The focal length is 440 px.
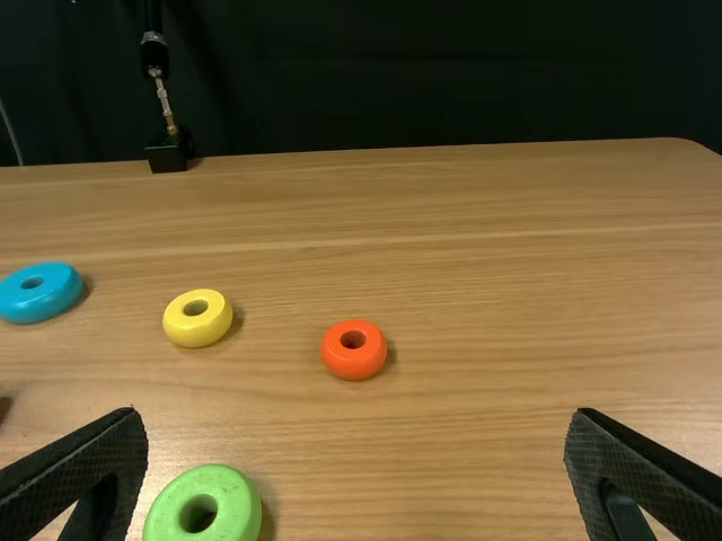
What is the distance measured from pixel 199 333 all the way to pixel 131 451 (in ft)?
0.73

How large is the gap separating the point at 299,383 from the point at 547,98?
565 mm

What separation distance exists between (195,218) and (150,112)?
0.30 meters

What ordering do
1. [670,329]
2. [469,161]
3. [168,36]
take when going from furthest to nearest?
[168,36] > [469,161] > [670,329]

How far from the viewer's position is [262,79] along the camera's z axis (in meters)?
0.63

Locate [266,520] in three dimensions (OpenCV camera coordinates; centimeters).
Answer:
(-4.3, 12.4, 21.7)

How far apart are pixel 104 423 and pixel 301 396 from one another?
199 mm

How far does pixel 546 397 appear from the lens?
269 millimetres

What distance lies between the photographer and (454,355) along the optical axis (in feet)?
0.98

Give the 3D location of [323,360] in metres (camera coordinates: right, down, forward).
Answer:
(-0.020, 0.057, 0.285)

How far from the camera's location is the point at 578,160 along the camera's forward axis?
21.68 inches

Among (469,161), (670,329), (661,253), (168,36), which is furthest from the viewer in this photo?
(168,36)

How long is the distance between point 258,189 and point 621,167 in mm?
439

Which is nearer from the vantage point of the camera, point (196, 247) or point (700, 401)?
point (700, 401)

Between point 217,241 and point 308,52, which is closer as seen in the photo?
point 217,241

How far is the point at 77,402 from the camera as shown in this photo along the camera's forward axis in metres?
0.28

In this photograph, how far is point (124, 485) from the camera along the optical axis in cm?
8.8

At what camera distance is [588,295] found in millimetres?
343

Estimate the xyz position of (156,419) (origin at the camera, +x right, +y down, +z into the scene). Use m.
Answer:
(-0.121, 0.091, 0.267)

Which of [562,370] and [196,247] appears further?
[196,247]

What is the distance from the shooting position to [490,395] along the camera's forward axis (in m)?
0.27

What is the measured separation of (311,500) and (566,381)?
0.17 m

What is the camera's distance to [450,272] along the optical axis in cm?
37.4
